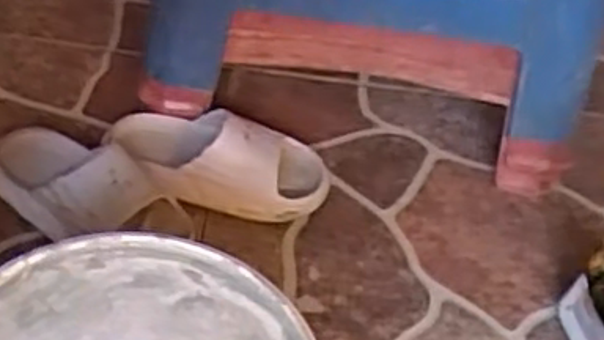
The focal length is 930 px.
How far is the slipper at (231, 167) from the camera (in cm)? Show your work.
Edge pixels: (111, 130), (328, 192)
Real size parallel to the image plane ≈ 18.3 cm
Size in the image = √((328 − 111)² + (192 − 130)²) = 226 px
Distance from the camera = focal length × real size / size in the image = 930 × 18.3 / 226 = 75.3 cm
